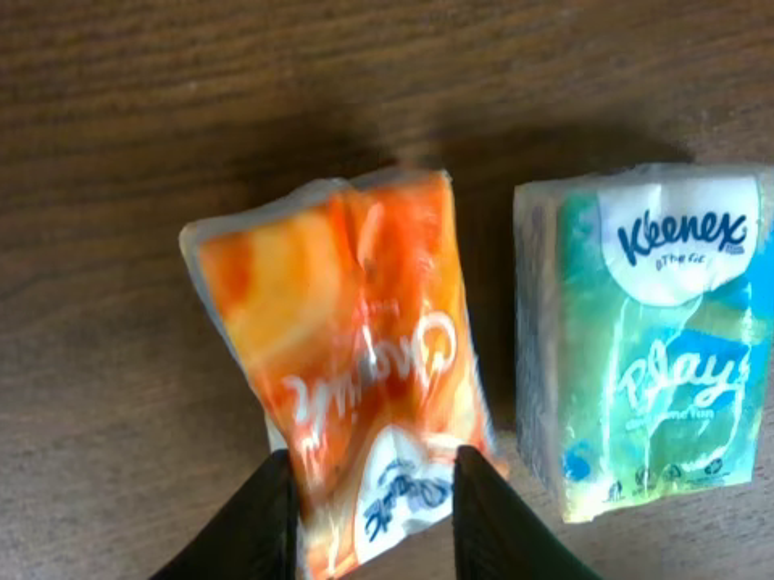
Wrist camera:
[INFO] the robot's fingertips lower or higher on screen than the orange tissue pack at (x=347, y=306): lower
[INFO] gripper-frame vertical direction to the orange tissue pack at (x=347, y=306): up
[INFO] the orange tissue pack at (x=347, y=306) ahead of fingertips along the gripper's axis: 0.6 in
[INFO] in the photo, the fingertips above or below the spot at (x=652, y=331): below
